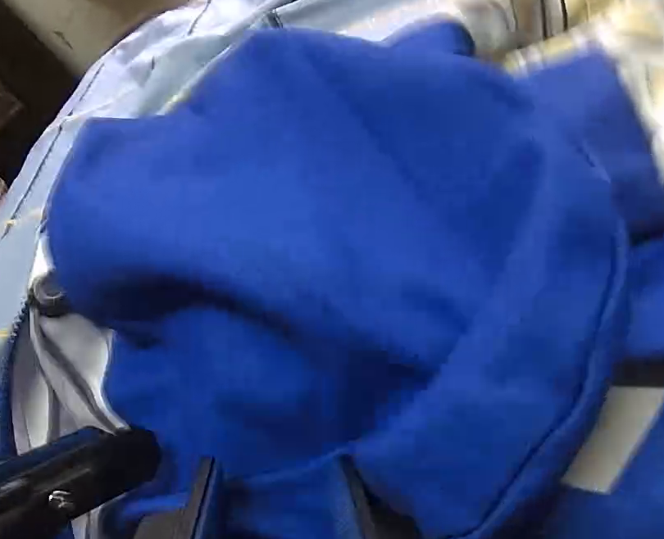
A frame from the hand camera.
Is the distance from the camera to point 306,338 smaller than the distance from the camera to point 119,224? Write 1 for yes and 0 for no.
1
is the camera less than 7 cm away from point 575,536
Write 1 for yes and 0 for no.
0
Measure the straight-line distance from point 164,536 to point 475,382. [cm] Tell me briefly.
Close to 6.8 cm.
